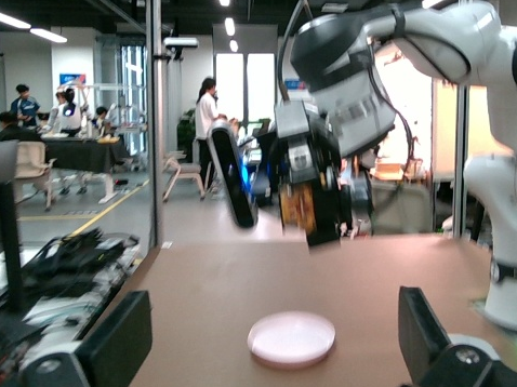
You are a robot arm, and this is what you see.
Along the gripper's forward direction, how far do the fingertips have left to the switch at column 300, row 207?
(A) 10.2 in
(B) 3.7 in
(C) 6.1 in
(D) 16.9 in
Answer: (A) 10.2 in
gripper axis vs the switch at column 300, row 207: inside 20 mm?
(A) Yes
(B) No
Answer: (B) No
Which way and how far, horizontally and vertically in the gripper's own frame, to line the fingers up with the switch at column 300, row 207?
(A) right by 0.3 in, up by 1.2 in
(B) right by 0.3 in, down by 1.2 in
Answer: (B) right by 0.3 in, down by 1.2 in
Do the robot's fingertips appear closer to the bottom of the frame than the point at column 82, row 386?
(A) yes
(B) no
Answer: (B) no
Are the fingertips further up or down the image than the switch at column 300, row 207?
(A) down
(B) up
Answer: (A) down
